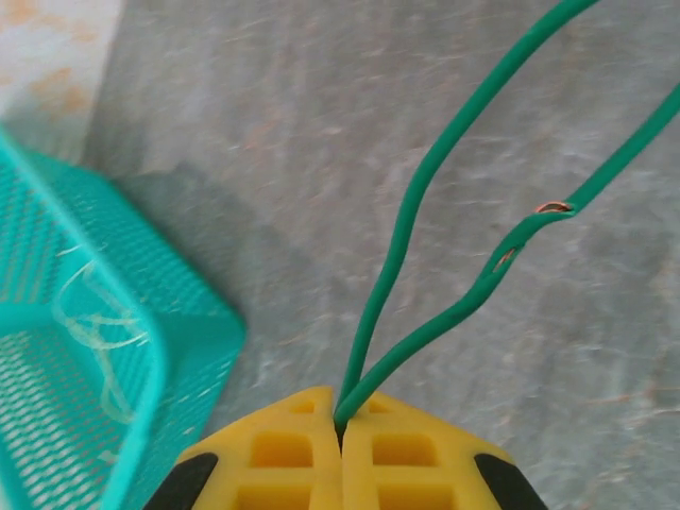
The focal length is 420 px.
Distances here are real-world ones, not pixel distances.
The straight-line distance between the spot at pixel (x=273, y=186) and the spot at pixel (x=616, y=228) is 22.6 cm.
Of the spot at pixel (x=615, y=176) and the spot at pixel (x=11, y=344), the one nearer the lens is the spot at pixel (x=615, y=176).
From the camera's viewpoint, the farther of the spot at pixel (x=520, y=79) and the spot at pixel (x=273, y=186) is the spot at pixel (x=273, y=186).
In the real scene, the spot at pixel (x=563, y=362) and the spot at pixel (x=520, y=79) are separated by 15.2 cm, point to point.
In the real scene, the spot at pixel (x=615, y=176) and the spot at pixel (x=11, y=344) are separated by 57.9 cm, point to point.
The distance from the camera to the spot at pixel (x=563, y=362) is 21.1 cm.
